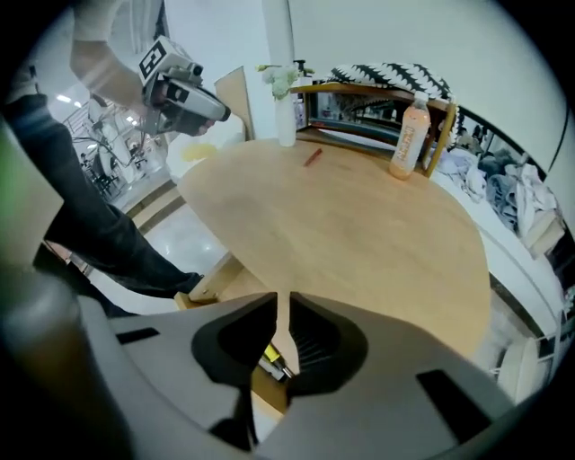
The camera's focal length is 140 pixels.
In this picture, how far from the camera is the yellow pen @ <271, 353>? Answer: About 18.7 cm from the camera.
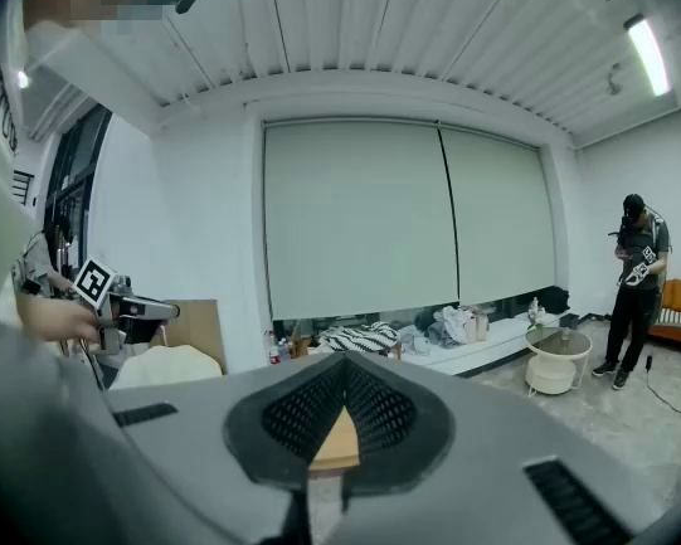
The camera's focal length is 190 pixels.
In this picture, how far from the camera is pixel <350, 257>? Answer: About 160.0 cm from the camera.
